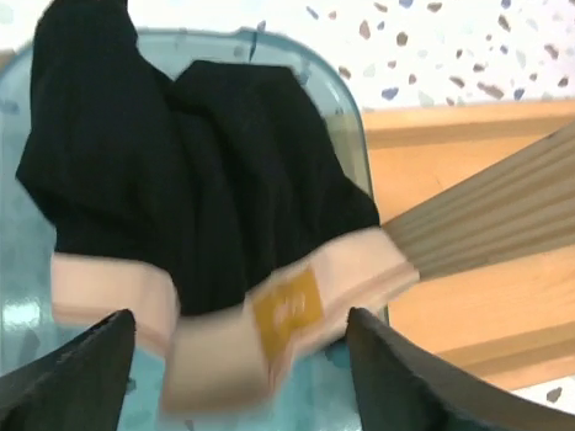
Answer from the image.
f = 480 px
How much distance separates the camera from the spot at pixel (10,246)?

34.6 cm.

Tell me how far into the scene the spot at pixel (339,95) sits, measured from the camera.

35.6 cm.

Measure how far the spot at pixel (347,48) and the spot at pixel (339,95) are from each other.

12.7 cm.

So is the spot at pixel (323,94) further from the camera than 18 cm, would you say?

Yep.

